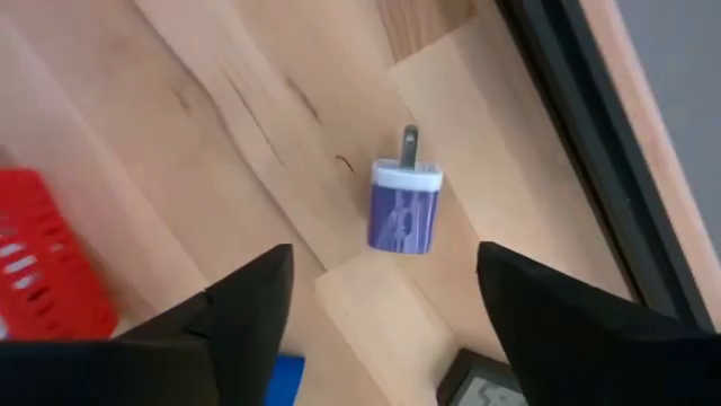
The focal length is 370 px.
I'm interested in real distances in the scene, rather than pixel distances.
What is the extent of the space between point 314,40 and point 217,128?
0.060 m

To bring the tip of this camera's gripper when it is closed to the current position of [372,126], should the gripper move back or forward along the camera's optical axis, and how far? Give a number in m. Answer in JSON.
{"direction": "forward", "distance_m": 0.061}

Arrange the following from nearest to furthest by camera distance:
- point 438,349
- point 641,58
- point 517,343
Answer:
point 517,343, point 641,58, point 438,349

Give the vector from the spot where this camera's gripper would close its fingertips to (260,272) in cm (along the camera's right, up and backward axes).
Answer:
(-3.3, 0.2, 2.4)

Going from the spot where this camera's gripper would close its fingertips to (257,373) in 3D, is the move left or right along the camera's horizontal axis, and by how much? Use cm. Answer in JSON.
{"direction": "left", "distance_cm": 3.2}

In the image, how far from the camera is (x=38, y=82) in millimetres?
169

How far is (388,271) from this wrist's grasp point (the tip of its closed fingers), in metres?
0.081

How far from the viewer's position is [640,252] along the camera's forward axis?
0.549ft

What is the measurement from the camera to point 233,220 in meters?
0.184

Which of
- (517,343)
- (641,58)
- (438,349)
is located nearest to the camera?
(517,343)

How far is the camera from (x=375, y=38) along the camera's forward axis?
0.525ft

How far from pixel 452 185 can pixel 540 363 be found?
0.352ft

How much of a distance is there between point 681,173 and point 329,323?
7.27 inches

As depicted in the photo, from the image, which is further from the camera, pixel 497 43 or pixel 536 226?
pixel 536 226

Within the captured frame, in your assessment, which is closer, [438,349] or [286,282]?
[286,282]

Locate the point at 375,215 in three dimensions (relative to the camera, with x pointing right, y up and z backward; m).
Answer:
(0.007, -0.007, -0.153)

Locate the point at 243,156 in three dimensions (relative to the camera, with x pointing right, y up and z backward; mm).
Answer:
(-55, 21, -175)

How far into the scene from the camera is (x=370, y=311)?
0.638 ft

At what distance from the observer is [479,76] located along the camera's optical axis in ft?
0.534

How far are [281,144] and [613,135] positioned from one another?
0.474 ft

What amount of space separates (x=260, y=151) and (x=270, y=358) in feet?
0.359

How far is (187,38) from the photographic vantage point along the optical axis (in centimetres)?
16.3

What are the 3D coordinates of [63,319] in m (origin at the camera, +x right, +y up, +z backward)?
(-0.127, -0.052, -0.156)

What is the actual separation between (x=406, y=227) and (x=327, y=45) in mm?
86

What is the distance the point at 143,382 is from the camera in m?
0.044

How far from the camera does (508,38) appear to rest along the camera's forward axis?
15.8 centimetres
